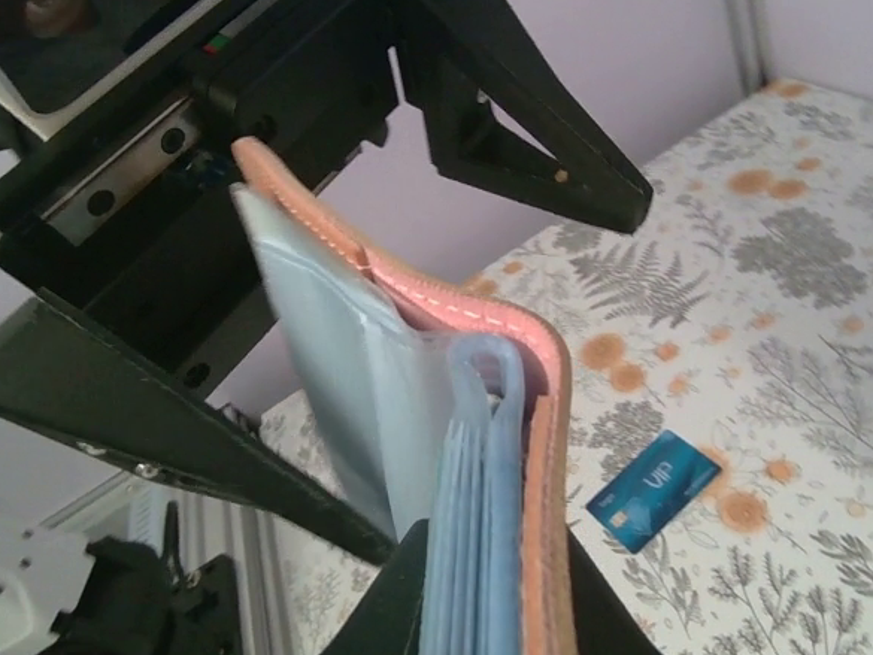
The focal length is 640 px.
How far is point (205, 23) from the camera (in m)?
0.136
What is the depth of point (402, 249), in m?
0.706
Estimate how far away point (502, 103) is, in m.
0.148
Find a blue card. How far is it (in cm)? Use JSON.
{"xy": [669, 473], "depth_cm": 45.3}
